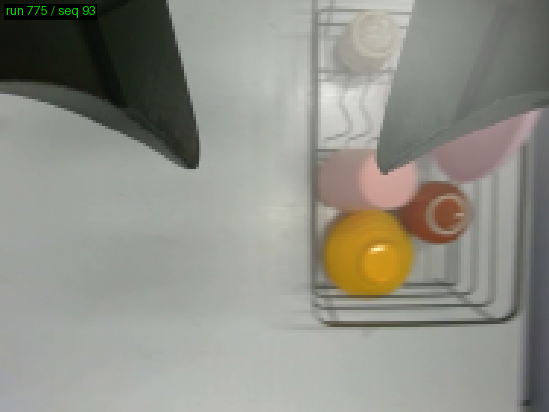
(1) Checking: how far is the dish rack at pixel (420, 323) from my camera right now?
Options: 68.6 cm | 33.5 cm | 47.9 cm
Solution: 47.9 cm
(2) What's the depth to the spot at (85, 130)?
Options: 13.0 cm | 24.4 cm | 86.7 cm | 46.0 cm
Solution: 46.0 cm
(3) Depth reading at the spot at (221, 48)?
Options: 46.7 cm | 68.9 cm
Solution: 46.7 cm
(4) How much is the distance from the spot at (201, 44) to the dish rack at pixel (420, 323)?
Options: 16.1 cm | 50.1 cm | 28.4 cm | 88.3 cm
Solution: 50.1 cm
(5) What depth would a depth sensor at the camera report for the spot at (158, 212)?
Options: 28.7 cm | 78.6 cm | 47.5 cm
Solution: 47.5 cm
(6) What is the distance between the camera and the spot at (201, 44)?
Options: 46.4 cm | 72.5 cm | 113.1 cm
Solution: 46.4 cm
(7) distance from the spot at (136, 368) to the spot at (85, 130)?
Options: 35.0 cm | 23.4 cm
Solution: 35.0 cm
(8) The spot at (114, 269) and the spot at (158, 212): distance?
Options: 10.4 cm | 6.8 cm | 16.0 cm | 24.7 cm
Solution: 10.4 cm
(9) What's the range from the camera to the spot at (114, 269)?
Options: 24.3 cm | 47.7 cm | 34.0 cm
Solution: 47.7 cm
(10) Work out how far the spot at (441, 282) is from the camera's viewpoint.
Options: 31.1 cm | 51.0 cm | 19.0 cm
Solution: 51.0 cm
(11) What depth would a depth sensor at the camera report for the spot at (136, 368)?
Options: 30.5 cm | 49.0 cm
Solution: 49.0 cm
